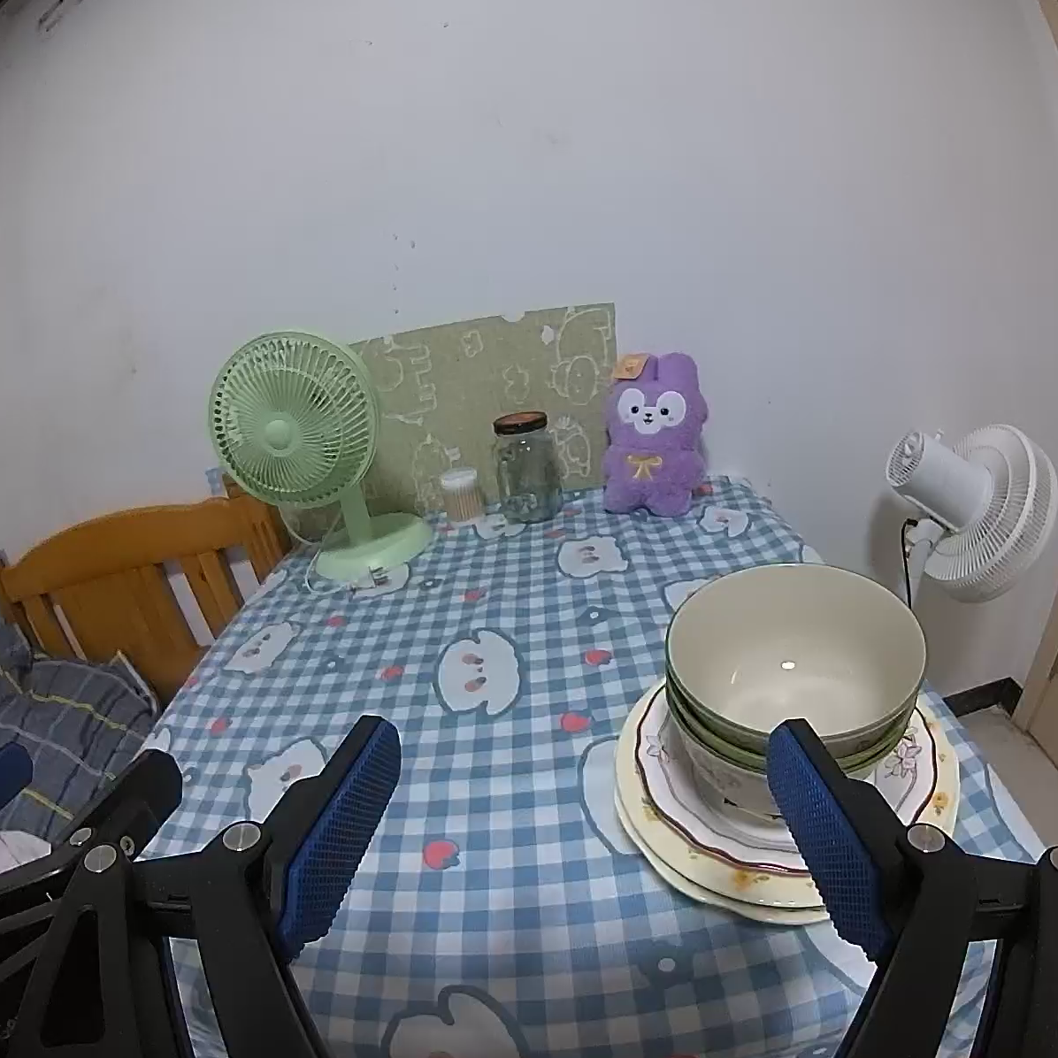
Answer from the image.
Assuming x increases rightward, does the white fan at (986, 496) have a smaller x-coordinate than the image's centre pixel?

No

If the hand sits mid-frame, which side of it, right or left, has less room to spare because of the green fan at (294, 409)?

Left

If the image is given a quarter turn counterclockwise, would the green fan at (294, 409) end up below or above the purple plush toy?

Below

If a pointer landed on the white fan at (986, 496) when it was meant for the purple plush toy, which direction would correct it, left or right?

Left

